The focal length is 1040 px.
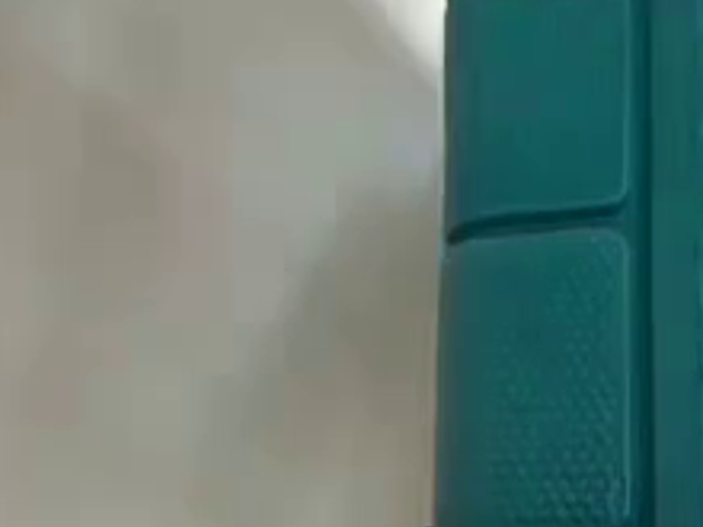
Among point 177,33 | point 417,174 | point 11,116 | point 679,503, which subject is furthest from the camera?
point 417,174

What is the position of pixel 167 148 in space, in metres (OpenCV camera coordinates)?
(-0.035, -0.021, 0.211)

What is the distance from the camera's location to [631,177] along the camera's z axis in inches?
2.87

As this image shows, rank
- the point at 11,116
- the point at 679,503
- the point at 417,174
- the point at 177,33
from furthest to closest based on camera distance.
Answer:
the point at 417,174, the point at 177,33, the point at 11,116, the point at 679,503

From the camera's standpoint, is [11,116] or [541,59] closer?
[541,59]

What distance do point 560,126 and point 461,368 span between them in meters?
0.019

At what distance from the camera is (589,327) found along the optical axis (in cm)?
7.1

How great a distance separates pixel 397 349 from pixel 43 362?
8.9cm

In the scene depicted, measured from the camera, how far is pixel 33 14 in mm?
196

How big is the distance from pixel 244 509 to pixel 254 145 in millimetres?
76

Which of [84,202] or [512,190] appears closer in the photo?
[512,190]

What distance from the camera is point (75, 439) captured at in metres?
0.184

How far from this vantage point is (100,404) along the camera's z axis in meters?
0.189

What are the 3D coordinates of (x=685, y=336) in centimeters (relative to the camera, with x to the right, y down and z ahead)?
(2.3, 0.5, 6.9)

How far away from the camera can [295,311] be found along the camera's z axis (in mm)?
226

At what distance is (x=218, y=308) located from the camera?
211 millimetres

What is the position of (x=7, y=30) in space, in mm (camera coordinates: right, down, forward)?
(-58, -39, 191)

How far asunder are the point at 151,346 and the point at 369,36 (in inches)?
4.04

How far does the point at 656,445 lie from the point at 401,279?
18.4cm

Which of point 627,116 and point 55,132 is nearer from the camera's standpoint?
point 627,116

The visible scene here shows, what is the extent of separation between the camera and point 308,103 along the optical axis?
0.241 metres

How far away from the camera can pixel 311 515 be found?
21.7cm
